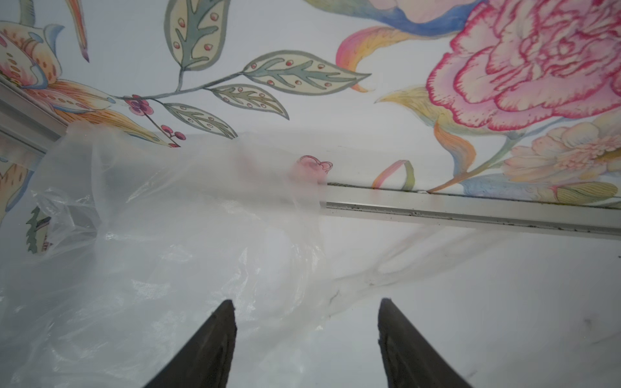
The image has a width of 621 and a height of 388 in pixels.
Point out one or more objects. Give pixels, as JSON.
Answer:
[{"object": "empty bag", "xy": [151, 252]}]

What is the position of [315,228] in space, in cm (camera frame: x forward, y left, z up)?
(24.7, -0.9, -4.1)

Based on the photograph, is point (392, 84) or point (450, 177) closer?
point (392, 84)

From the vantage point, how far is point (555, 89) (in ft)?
0.482

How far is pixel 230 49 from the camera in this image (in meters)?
0.147

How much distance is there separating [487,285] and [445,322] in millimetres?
56

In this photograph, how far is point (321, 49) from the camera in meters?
0.140

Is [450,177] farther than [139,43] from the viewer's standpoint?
Yes

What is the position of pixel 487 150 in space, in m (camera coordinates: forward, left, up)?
(0.201, -0.167, 0.033)

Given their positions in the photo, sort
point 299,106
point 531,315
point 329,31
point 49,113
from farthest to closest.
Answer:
point 49,113 > point 531,315 > point 299,106 > point 329,31

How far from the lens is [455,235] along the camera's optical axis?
0.236 m

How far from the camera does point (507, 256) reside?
8.86 inches

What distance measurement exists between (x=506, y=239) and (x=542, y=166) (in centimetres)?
7.6

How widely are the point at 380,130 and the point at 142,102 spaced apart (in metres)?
0.217

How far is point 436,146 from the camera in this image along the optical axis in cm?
20.5

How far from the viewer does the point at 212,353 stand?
0.073m

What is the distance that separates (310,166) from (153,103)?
162mm

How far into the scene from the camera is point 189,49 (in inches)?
5.89
